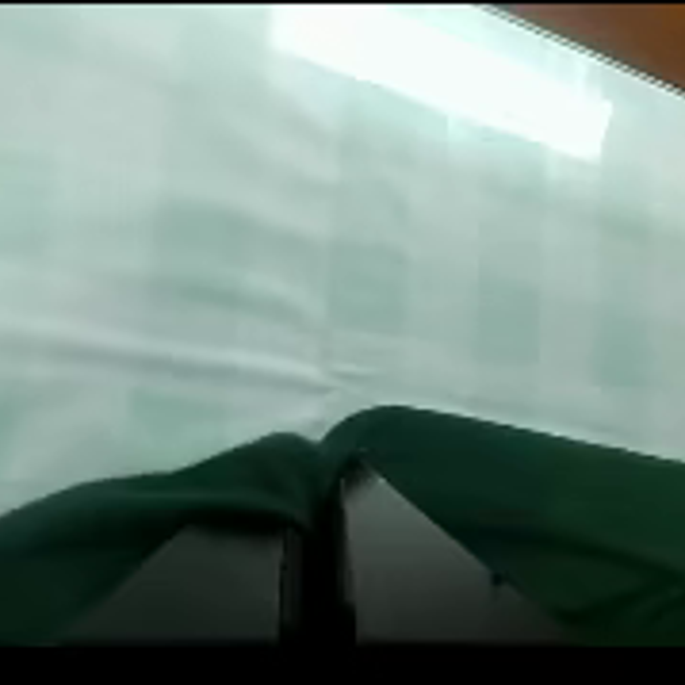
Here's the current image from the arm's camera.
Which is nearer to us in this shot, the surface at column 415, row 223 or the surface at column 44, row 464? Format: JSON
=> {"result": "surface at column 44, row 464"}
Assess if the surface at column 1, row 239 is at a larger distance from the camera than the surface at column 373, row 361. Format: JSON
=> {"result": false}
Camera distance of the surface at column 621, row 197? In centimeters, please. Round it. Format: JSON
=> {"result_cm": 47}
What's the distance to the surface at column 216, row 415 from the camera position? In centimeters, please. Round it. Format: JSON
=> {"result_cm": 34}
What's the distance to the surface at column 9, row 204 from the camera position? In centimeters, please. Round it. Format: JSON
=> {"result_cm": 31}
